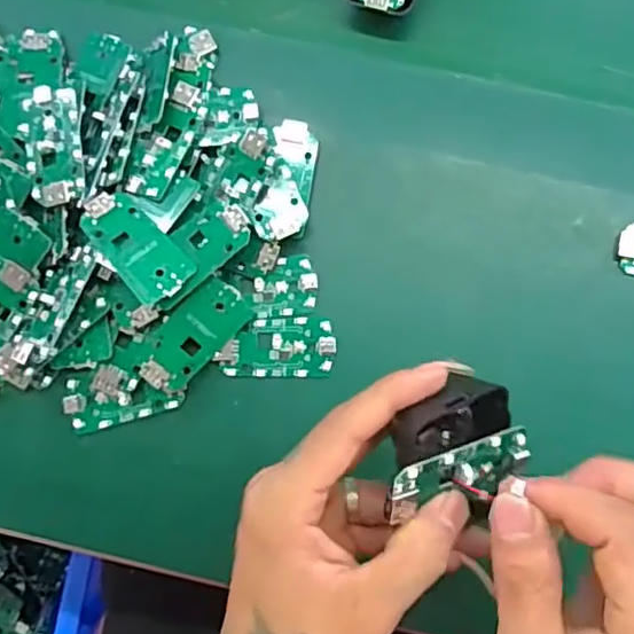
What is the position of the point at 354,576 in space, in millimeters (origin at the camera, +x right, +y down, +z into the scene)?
(14, 91, 234)

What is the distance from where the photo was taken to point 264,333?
13.90 inches

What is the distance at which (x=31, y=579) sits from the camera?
0.686 m

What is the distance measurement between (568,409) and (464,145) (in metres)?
0.157

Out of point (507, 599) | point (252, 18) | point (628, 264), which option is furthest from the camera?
point (252, 18)

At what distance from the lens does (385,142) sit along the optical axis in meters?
0.356

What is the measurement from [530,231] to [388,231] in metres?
0.078

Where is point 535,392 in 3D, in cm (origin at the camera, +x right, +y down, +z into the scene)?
(11.9, 4.1, 34.8)

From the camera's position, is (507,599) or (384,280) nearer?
(507,599)

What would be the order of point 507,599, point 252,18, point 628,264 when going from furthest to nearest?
point 252,18 → point 628,264 → point 507,599

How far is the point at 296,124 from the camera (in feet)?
1.186

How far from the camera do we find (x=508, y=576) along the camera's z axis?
8.98 inches

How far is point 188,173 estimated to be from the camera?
0.355 m

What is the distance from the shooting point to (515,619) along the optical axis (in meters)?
0.223

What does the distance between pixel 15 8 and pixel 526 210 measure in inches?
12.60

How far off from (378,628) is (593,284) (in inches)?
8.38

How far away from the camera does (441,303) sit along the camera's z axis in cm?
35.5

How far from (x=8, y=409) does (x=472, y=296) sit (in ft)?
0.839

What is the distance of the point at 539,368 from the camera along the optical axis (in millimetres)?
348

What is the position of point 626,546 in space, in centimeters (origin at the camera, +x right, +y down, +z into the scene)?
(10.1, 7.5, 21.0)

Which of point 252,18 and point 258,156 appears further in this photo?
point 252,18

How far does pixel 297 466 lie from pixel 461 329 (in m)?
0.150

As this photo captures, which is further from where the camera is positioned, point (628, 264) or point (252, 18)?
point (252, 18)
